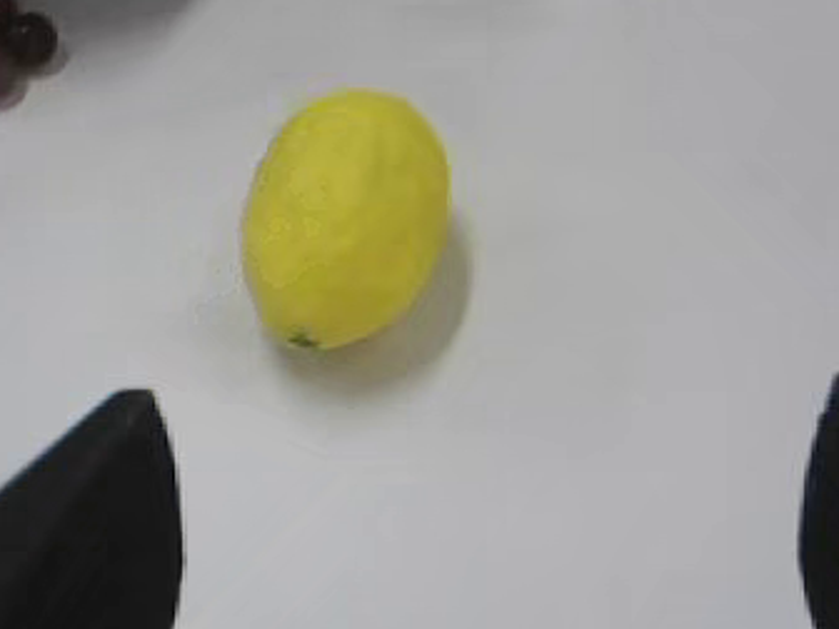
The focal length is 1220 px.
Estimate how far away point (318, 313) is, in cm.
32.8
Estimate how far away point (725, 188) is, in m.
0.410
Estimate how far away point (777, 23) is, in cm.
45.4
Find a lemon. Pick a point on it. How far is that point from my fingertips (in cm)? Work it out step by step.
Where the fingertips would meet: pixel (500, 483), depth ~ 12.1 cm
Lemon: pixel (350, 220), depth ~ 32.6 cm
Forward = object depth - fingertip depth = 32.6 - 12.1 = 20.5 cm
Right of the fingertips ~ -4.2 cm
Down from the fingertips ~ -2.7 cm
Total distance = sqrt(forward**2 + right**2 + down**2) = sqrt(20.5**2 + (-4.2)**2 + (-2.7)**2) = 21.1 cm
